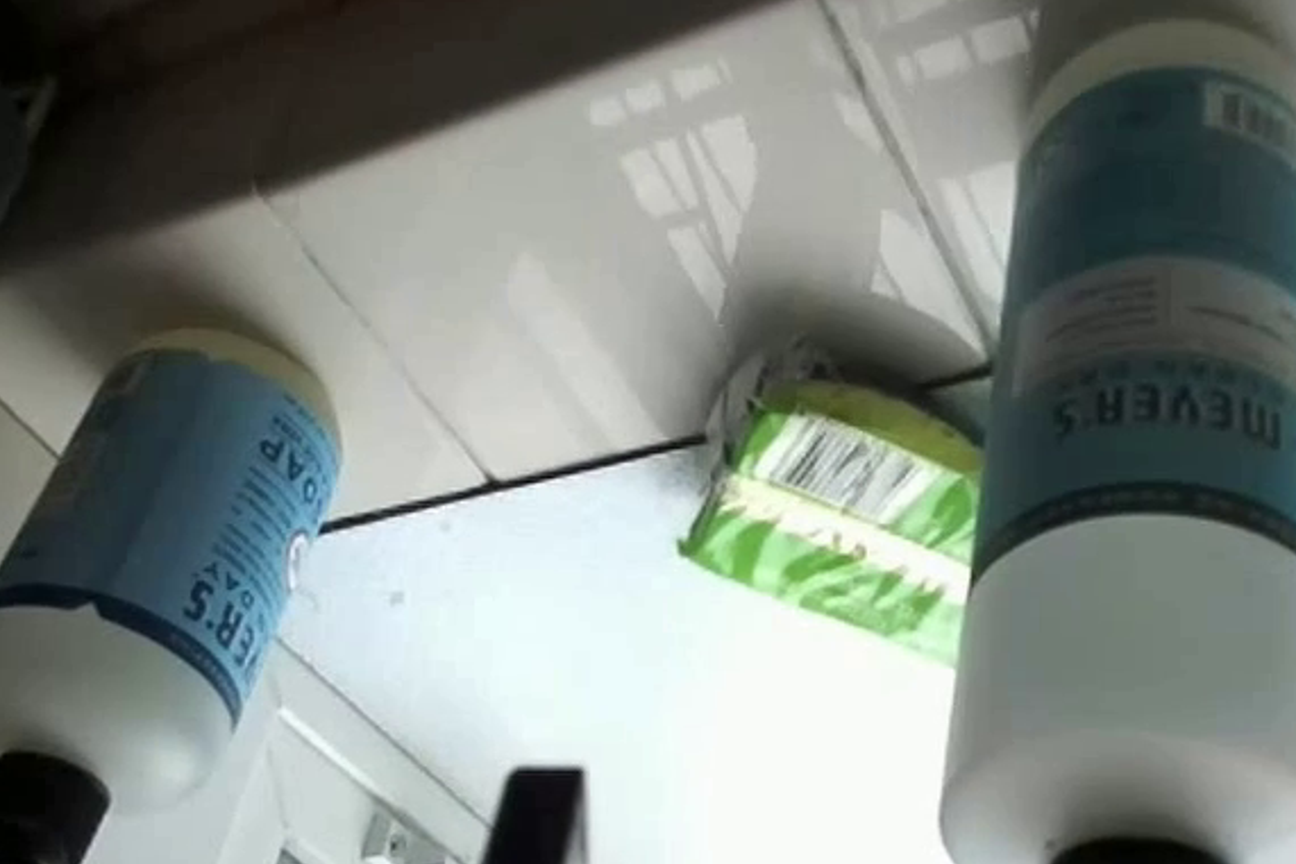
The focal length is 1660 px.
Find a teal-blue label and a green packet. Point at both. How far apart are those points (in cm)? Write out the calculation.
Teal-blue label: pixel (169, 529), depth ≈ 40.1 cm
Green packet: pixel (836, 522), depth ≈ 42.7 cm
Gap in the image plane ≈ 16.3 cm
Depth gap = 42.7 - 40.1 = 2.6 cm
Total distance = sqrt(gap in the image plane^2 + depth gap^2) = sqrt(16.3^2 + 2.6^2) = 16.5 cm
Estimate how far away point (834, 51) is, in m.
0.35
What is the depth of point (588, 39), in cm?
36.8
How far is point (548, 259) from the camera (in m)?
0.41
